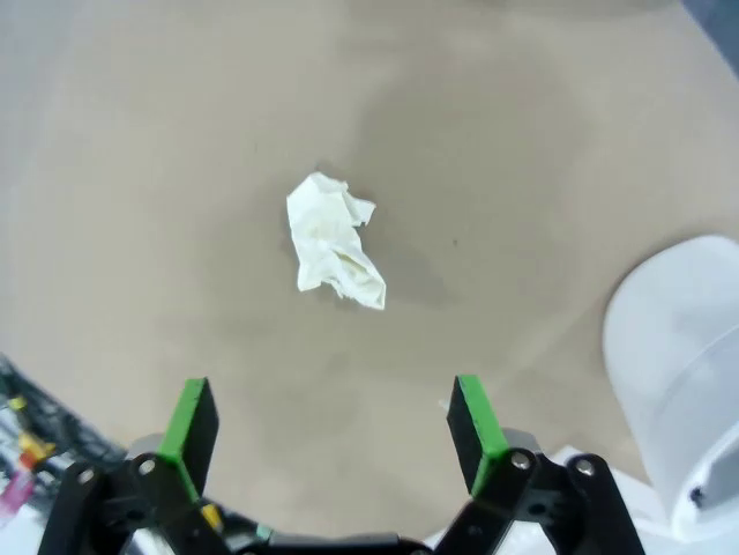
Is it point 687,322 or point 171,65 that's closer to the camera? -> point 687,322
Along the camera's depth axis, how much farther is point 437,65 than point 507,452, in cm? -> 9.4 cm
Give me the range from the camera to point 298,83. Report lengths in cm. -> 20.4 cm
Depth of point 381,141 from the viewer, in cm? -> 21.5 cm
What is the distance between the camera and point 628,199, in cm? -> 21.2 cm
